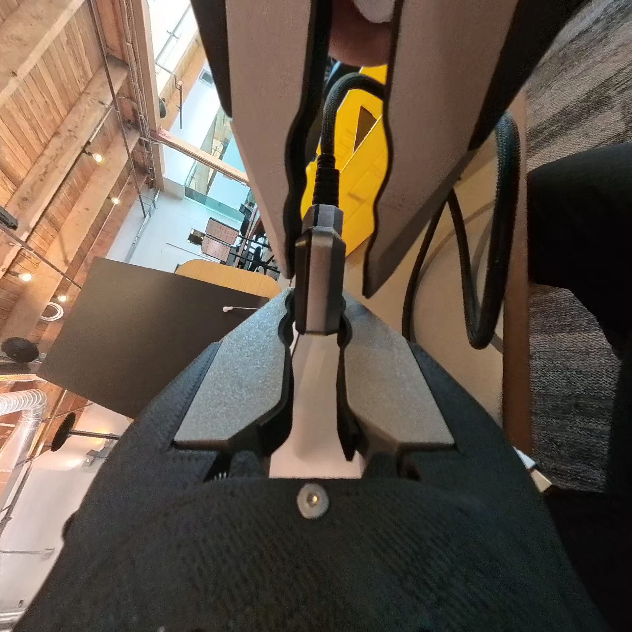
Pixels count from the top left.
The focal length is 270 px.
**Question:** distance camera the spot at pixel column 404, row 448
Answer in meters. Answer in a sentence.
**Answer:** Looking through the camera, the spot at pixel column 404, row 448 is about 0.063 meters away.

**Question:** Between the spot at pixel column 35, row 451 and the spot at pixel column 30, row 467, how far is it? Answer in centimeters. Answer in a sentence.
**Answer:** The direct distance between the spot at pixel column 30, row 467 and the spot at pixel column 35, row 451 works out to 30.0 centimeters.

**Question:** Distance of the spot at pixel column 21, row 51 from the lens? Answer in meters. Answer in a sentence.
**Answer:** The camera sees the spot at pixel column 21, row 51 at a depth of 2.509 meters.

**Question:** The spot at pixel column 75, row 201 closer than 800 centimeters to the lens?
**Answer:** yes

